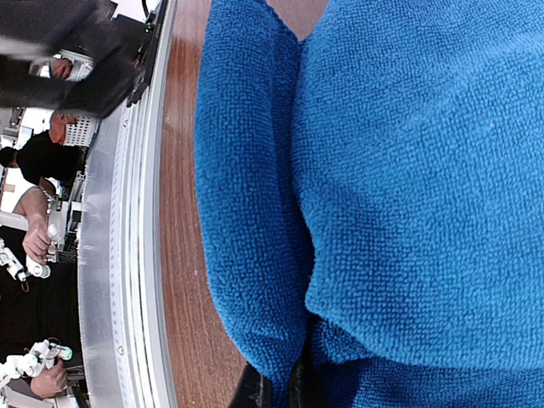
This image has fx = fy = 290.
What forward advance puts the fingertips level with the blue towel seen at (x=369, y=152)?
The blue towel seen at (x=369, y=152) is 11 mm ahead.
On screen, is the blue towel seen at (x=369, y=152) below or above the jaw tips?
The blue towel seen at (x=369, y=152) appears above the jaw tips in the photo.
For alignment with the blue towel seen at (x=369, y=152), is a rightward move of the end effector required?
Yep.
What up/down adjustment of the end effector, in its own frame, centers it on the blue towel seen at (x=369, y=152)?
I'd say 69 mm up.
